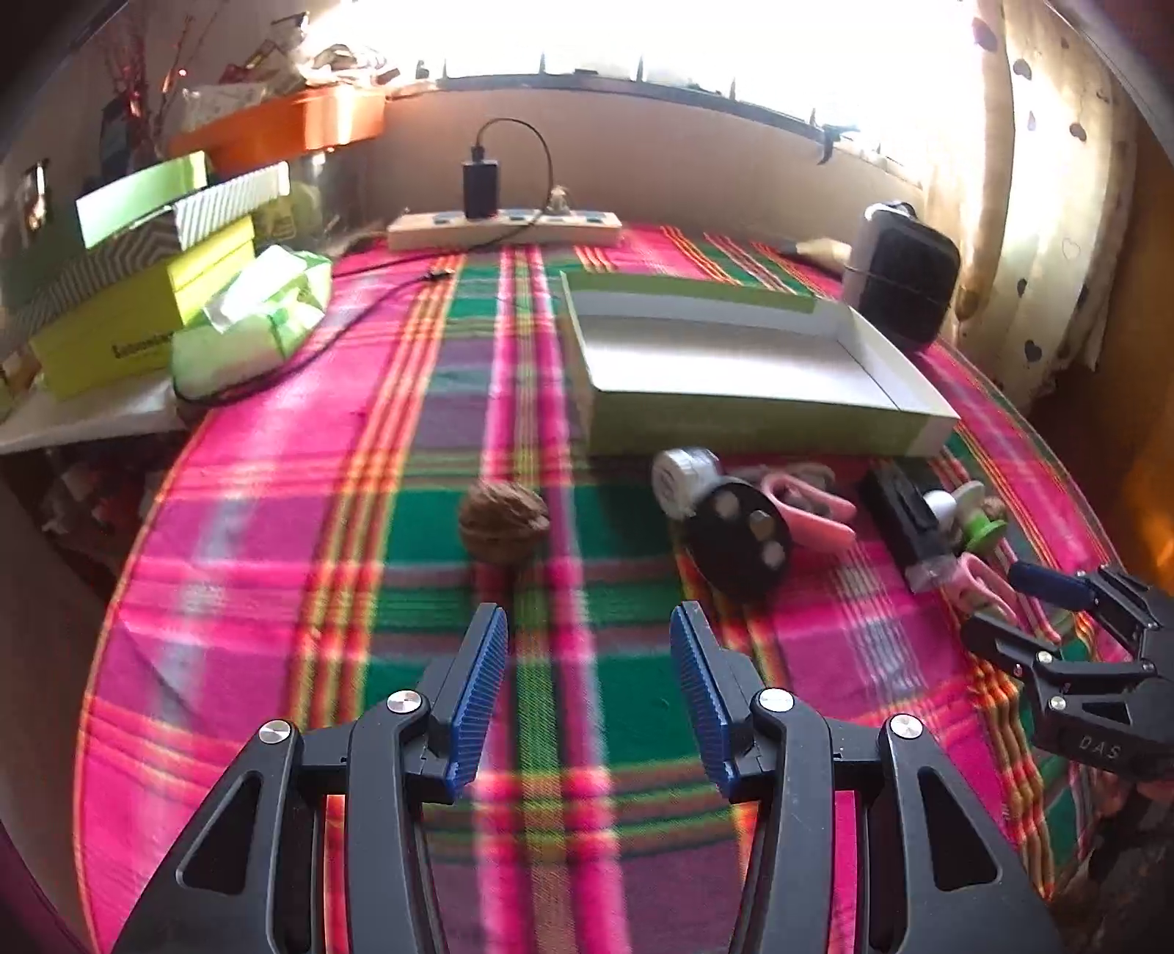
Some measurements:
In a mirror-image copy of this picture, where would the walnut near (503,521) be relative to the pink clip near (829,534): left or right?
right

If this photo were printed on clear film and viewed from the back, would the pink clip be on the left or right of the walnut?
left

